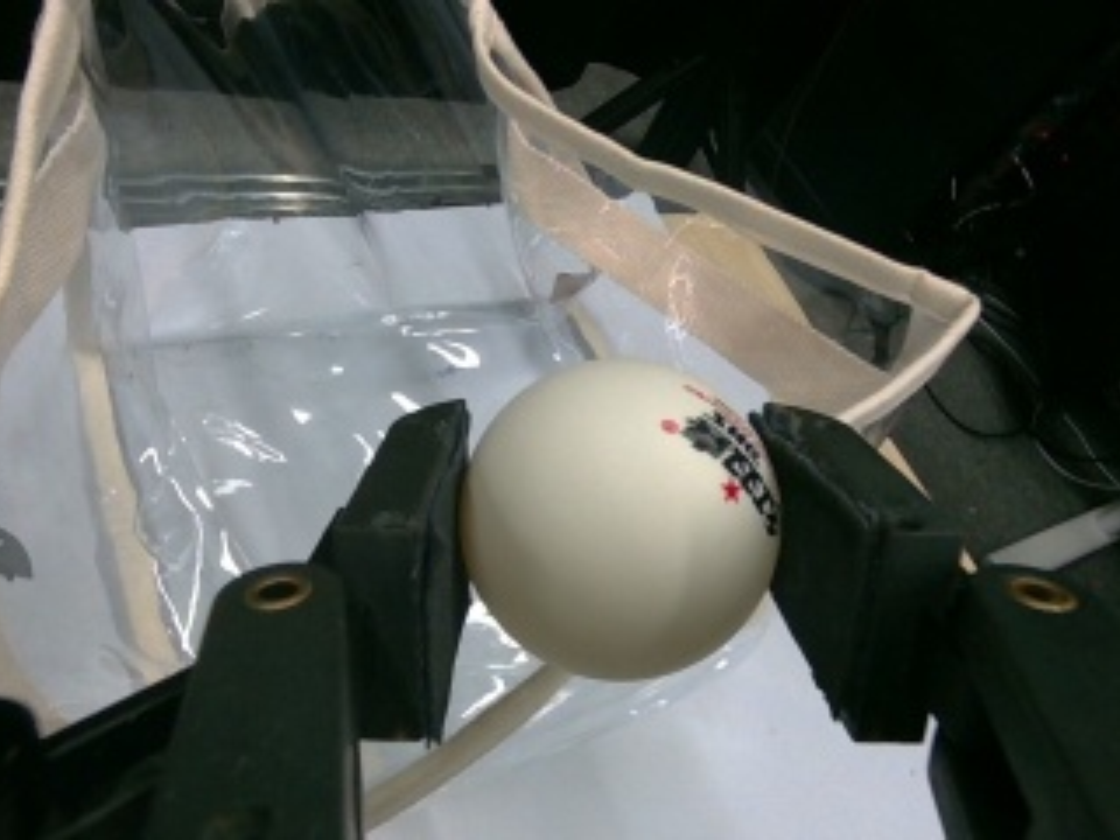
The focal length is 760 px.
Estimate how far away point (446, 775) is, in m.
0.12
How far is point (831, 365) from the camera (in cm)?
23.8
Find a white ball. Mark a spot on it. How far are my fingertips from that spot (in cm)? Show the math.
Where the fingertips would meet: at (611, 463), depth ≈ 11.2 cm
White ball: at (617, 519), depth ≈ 8.0 cm
Ahead = object depth − fingertip depth = 8.0 − 11.2 = -3.2 cm
Right of the fingertips ≈ -0.2 cm
Down from the fingertips ≈ 0.4 cm
Straight-line distance = √(ahead² + right² + down²) = √((-3.2)² + (-0.2)² + 0.4²) = 3.2 cm
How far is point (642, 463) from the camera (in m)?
0.08
